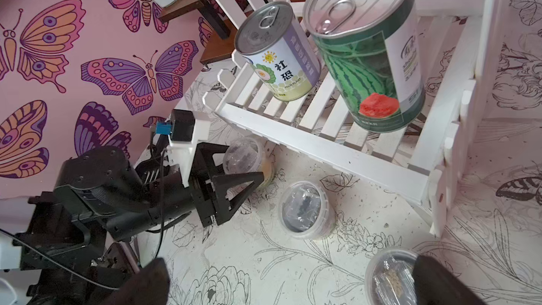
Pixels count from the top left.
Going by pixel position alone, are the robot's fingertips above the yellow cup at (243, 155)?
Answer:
No.
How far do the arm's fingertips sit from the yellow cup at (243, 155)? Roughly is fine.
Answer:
Roughly 32 centimeters.
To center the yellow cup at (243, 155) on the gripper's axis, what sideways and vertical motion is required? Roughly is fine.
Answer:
8 centimeters to the left, 13 centimeters down.
